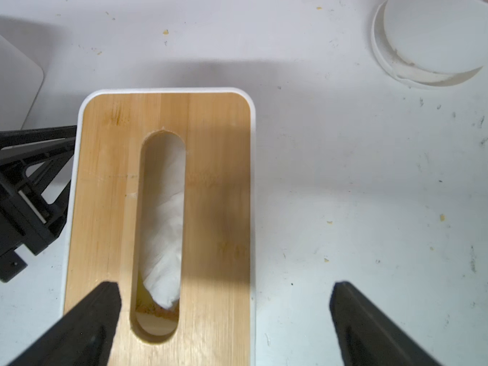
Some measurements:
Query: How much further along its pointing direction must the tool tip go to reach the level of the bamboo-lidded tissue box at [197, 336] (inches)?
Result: ~0.5 in.
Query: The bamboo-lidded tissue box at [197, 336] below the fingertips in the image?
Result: Yes.
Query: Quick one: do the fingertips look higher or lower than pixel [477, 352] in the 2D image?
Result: Higher.
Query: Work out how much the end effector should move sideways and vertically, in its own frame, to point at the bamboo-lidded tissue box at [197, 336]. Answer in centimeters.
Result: Left 1.4 cm and down 5.0 cm.
